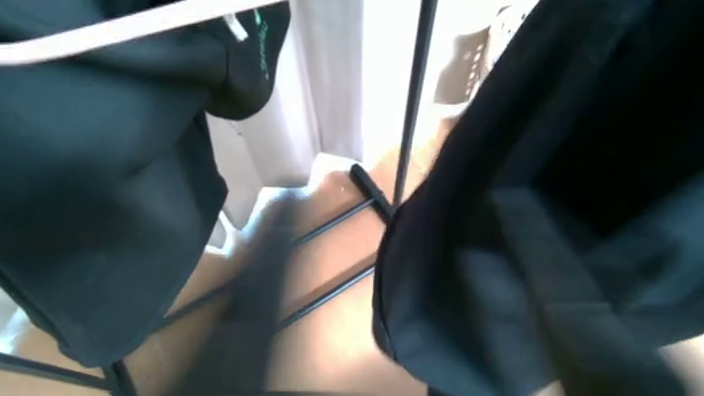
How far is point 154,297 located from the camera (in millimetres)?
388

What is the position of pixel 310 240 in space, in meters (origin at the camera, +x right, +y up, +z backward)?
(-0.112, -0.114, -1.169)

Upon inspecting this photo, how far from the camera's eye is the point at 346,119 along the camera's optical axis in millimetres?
1070

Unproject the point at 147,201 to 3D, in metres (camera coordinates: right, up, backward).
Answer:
(-0.159, -0.003, -0.341)

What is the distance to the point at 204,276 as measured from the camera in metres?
1.125

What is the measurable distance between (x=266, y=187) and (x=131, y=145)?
37.82 inches

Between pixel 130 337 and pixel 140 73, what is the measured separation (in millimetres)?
225

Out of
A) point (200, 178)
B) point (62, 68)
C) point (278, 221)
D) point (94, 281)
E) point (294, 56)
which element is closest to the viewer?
point (62, 68)

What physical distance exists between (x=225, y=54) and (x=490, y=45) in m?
0.895

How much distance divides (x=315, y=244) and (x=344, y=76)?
456 mm

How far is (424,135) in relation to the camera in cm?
128.4

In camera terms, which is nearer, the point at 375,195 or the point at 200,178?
the point at 200,178

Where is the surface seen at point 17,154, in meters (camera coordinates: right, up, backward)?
(-0.169, 0.022, -0.224)

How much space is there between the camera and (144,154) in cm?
32.1

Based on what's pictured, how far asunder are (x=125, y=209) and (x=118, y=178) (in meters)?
0.028

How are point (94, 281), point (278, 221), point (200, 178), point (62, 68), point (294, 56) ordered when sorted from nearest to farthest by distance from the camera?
point (62, 68) < point (94, 281) < point (200, 178) < point (294, 56) < point (278, 221)

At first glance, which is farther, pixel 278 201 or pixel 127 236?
pixel 278 201

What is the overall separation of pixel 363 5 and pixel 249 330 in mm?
768

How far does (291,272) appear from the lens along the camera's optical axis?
44.17 inches

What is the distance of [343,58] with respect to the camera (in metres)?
0.890

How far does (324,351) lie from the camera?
1014 millimetres

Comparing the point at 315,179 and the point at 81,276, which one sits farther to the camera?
the point at 315,179

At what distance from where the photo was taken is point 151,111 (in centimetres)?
31.6
